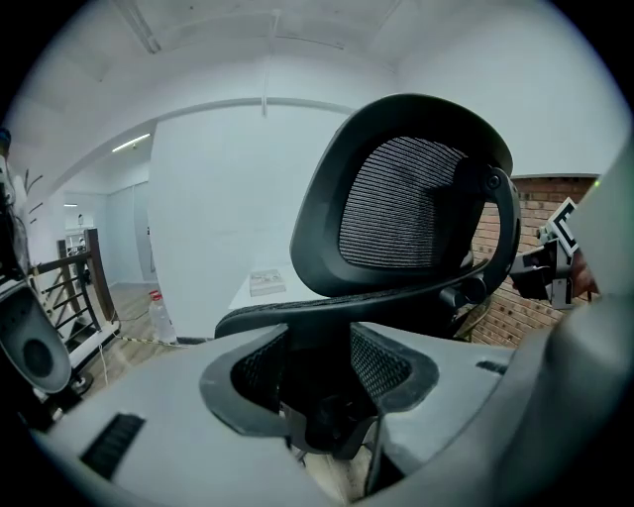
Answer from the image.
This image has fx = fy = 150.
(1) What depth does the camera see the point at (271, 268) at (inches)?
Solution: roughly 39.8 inches
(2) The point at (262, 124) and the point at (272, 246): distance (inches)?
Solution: roughly 39.0 inches
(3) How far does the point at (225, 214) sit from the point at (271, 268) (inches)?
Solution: roughly 21.7 inches
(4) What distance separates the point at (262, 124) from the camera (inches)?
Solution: roughly 36.5 inches
